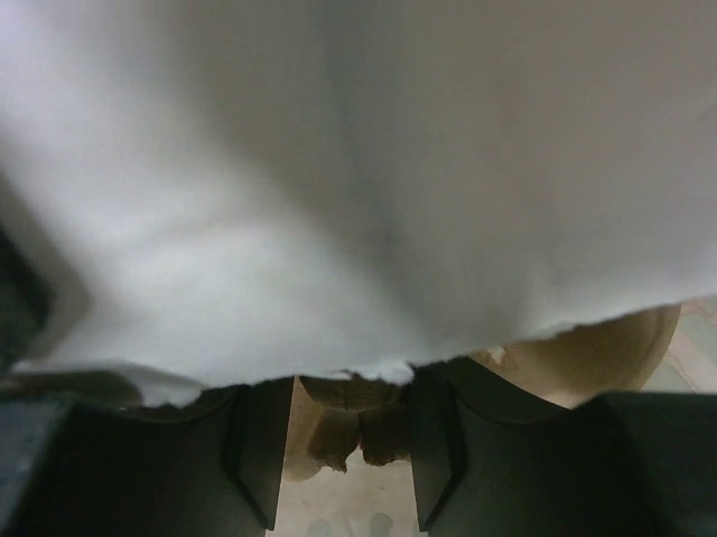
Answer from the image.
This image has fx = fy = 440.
Question: how far between the surface at (388, 413) and the surface at (515, 451)
A) 2.1 centimetres
B) 9.2 centimetres
C) 1.0 centimetres
D) 4.4 centimetres
Answer: B

Question: Checking: how far is the surface at (275, 446) from my camera right now?
A) 5.1 centimetres
B) 10.6 centimetres
Answer: B

Question: Which one is more in the foreground, the surface at (234, 482) or the surface at (388, 413)?
A) the surface at (234, 482)
B) the surface at (388, 413)
Answer: A

